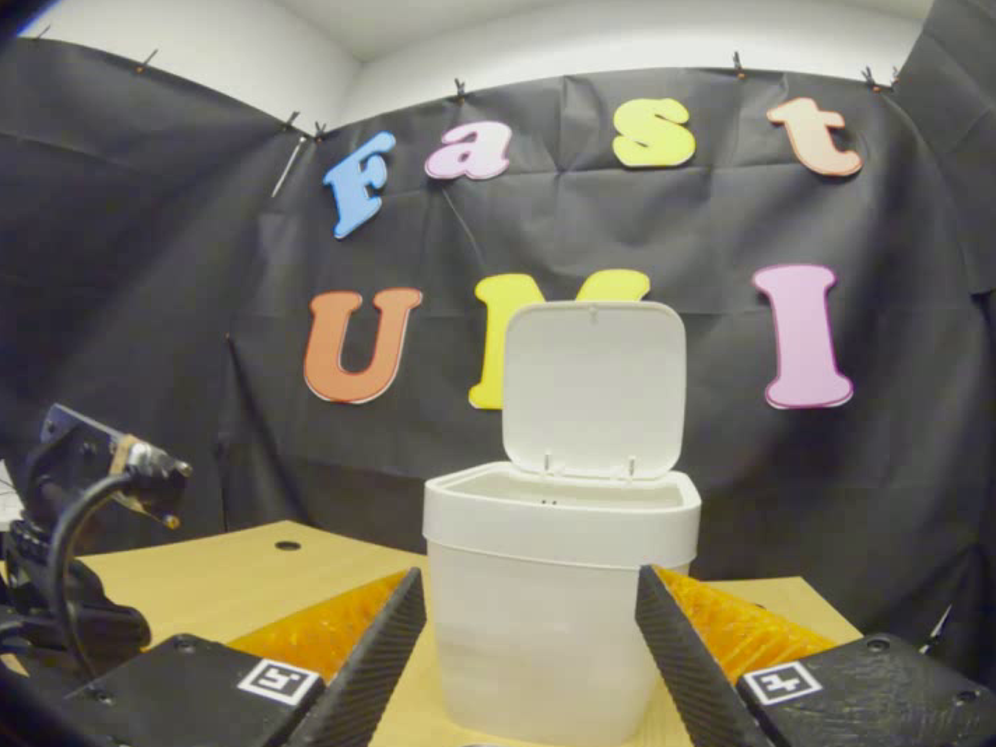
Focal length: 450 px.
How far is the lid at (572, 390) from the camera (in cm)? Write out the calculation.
Physical size ≈ 19.4 cm
Opposite edges: (502, 390), (684, 390)
Apparent size = 684 − 502 = 182 px
Distance from the camera = focal length × physical size ÷ apparent size = 450 × 19.4 ÷ 182 = 48.0 cm
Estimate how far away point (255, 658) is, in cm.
6.5
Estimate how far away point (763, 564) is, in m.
0.68
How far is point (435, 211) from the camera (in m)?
0.98
